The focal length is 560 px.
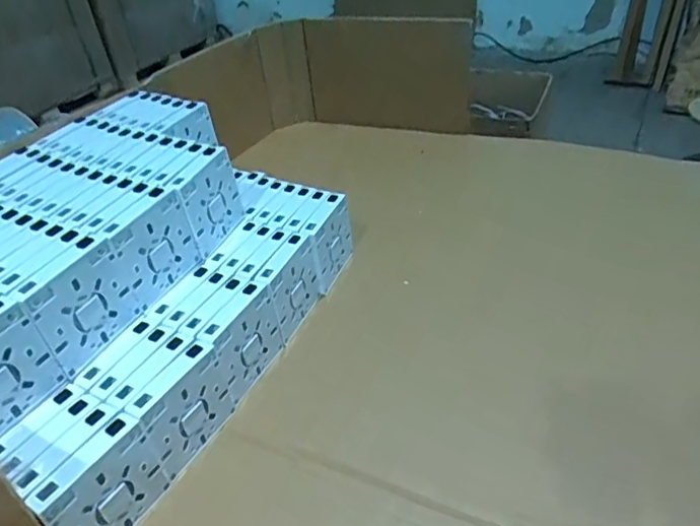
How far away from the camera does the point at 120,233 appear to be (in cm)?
48.7

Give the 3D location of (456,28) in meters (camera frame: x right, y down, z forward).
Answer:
(0.148, -0.327, 0.790)

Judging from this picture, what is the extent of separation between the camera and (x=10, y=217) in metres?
0.511

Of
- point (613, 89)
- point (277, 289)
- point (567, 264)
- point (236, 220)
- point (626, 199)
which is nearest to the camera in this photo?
point (277, 289)

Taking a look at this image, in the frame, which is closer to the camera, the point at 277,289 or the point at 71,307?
the point at 71,307

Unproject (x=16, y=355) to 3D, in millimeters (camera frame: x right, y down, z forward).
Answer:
(-250, 70, 422)

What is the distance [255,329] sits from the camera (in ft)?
1.781

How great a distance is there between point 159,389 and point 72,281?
0.111m

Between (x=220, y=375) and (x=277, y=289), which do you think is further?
(x=277, y=289)

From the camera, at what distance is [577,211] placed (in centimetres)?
80.8

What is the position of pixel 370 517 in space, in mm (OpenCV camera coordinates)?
(16, 197, 438)

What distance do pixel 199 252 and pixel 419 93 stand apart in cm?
56.0

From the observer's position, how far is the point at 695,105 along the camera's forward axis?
2.097m

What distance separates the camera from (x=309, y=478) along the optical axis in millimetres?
466

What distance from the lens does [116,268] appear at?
489 mm

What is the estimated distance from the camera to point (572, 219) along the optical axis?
824mm

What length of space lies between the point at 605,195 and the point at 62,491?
0.706 m

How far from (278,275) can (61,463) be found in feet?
0.812

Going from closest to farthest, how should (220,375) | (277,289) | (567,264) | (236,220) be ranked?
(220,375) → (277,289) → (236,220) → (567,264)

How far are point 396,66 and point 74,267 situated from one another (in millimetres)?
677

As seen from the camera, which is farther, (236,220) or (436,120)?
(436,120)

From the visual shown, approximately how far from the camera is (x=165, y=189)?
53.4 cm

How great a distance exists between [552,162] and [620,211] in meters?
0.124
